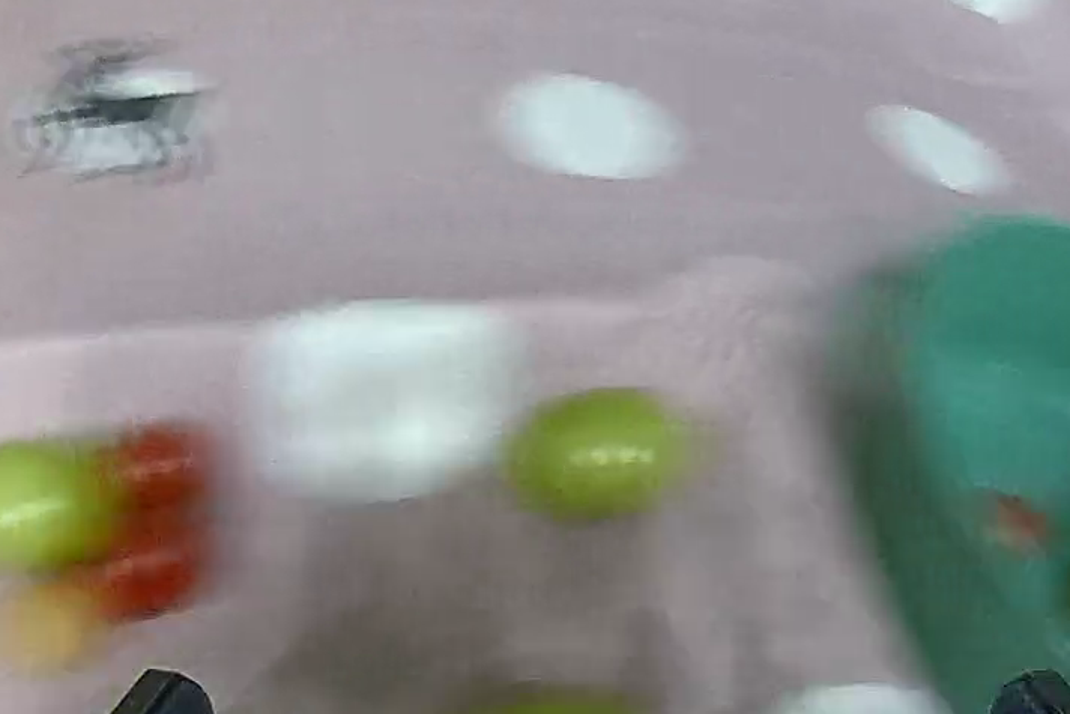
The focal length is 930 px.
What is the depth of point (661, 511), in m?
0.272
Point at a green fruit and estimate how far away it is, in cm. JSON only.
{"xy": [609, 450], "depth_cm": 25.4}
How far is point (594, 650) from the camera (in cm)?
24.5
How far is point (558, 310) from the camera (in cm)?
28.0
